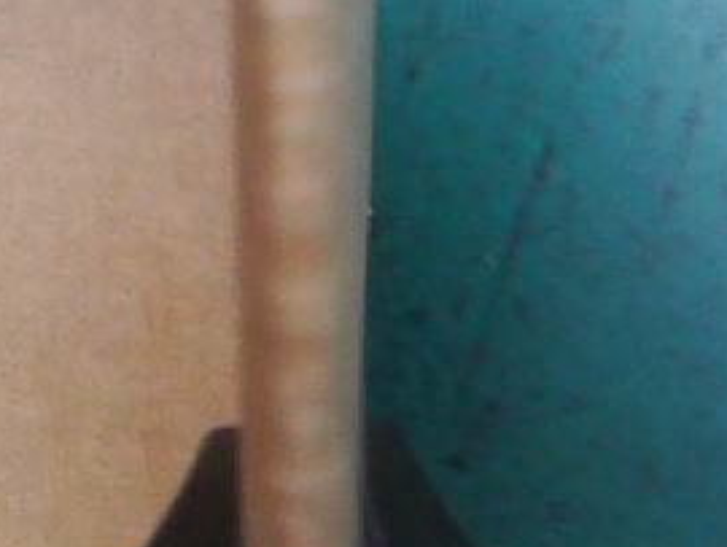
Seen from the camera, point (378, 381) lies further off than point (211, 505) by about 11 centimeters.
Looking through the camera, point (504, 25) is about 21 centimeters away.
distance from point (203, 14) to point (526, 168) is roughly 7 centimeters
